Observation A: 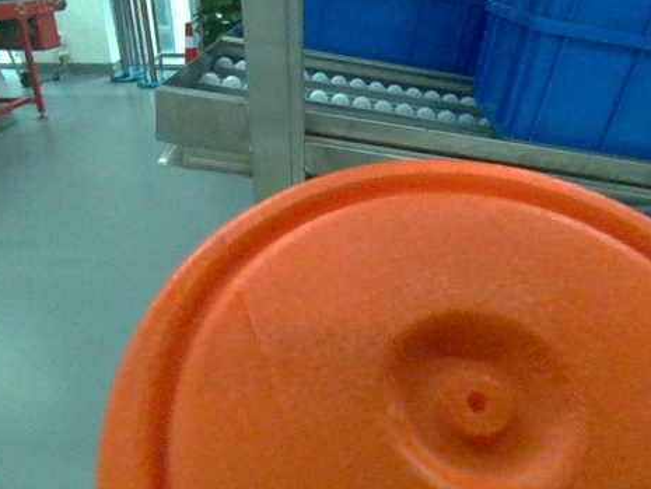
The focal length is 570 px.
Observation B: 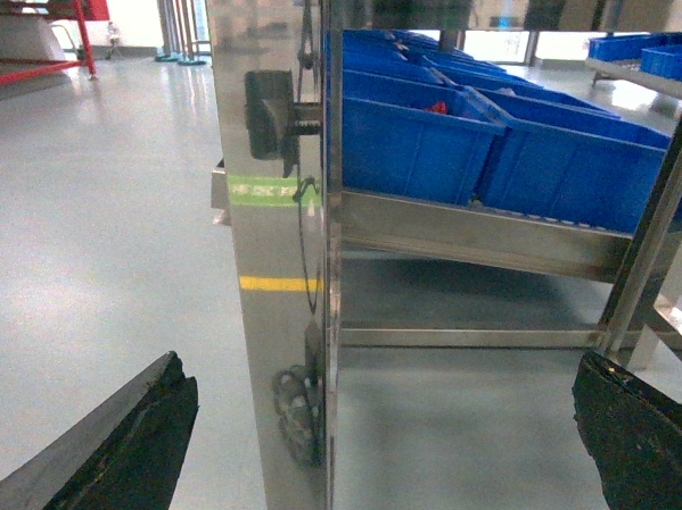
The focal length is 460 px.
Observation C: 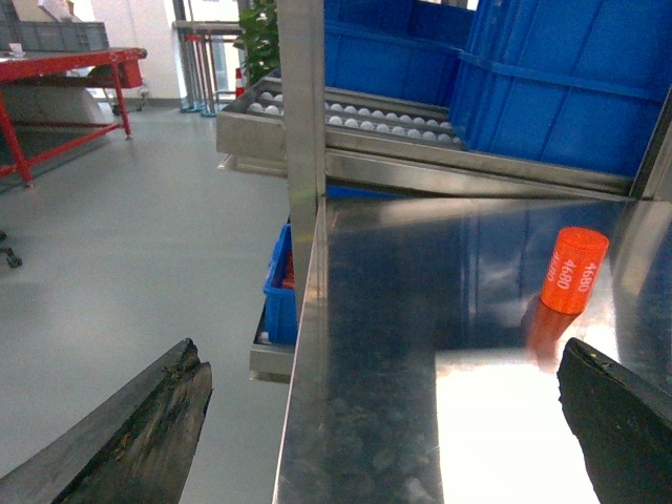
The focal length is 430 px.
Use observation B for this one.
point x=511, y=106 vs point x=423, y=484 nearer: Point x=423, y=484
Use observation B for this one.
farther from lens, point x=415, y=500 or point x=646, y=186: Point x=646, y=186
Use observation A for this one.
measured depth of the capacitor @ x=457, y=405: 3 inches
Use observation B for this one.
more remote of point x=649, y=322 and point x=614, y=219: Point x=614, y=219
